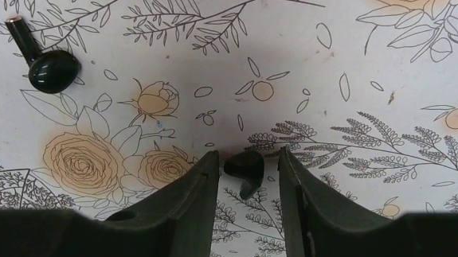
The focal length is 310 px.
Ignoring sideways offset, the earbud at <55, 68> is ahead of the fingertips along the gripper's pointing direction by 0.011 meters.
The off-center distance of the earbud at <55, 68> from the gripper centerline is 0.075 meters to the left.
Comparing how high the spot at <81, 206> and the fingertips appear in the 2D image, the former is lower.
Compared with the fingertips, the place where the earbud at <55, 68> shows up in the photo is higher.
